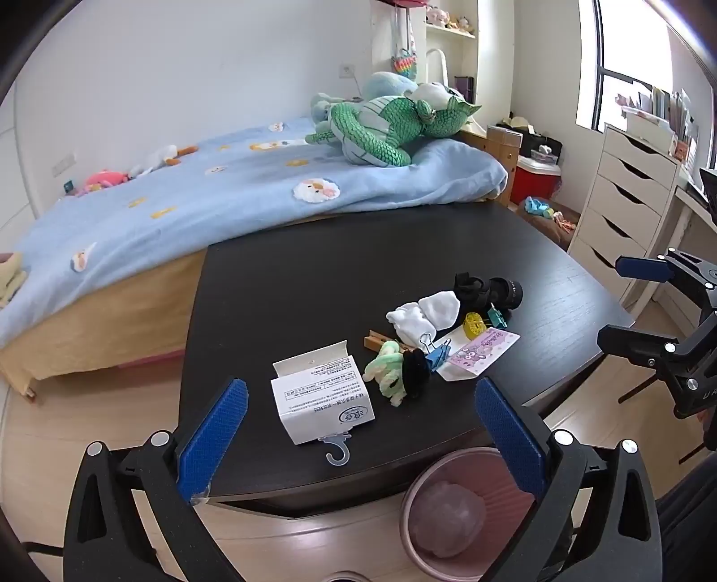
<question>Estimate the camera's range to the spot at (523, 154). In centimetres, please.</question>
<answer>128 cm.</answer>
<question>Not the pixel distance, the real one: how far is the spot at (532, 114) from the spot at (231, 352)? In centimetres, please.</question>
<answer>209 cm.</answer>
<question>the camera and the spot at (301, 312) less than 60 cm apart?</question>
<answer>Yes.</answer>
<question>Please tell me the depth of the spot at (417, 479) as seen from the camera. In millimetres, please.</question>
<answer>306 mm.</answer>
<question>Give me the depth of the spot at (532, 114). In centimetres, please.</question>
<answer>126 cm.</answer>
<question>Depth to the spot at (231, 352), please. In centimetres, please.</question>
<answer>26 cm.</answer>
